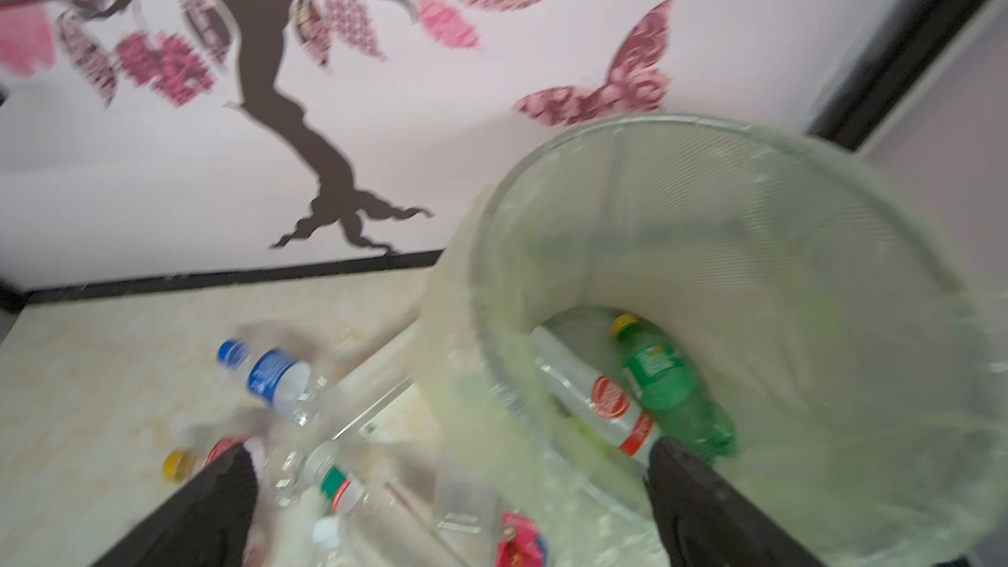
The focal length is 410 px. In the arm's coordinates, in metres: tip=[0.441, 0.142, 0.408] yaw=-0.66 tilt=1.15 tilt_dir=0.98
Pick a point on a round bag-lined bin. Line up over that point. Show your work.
Round bag-lined bin: pixel (827, 237)
Where the gripper would land: (501, 547)
Offset right in the picture ≈ 0.238 m
Offset up in the picture ≈ 0.145 m
Picture right, in the arm's axes = (cos(yaw), sin(yaw)) = (cos(-0.66), sin(-0.66)) = (0.790, -0.613)
Picture up, in the arm's axes = (-sin(yaw), cos(yaw)) = (0.613, 0.790)
Move = offset right × picture right + offset up × picture up = 0.238 × (0.790, -0.613) + 0.145 × (0.613, 0.790) = (0.277, -0.031) m
New position = tip + move = (0.441, 0.142) + (0.277, -0.031) = (0.718, 0.111) m
Distance to move = √(0.277² + (-0.031)²) = 0.279 m
Lined up already (within 0.02 m)? 0.279 ≥ 0.02, so no
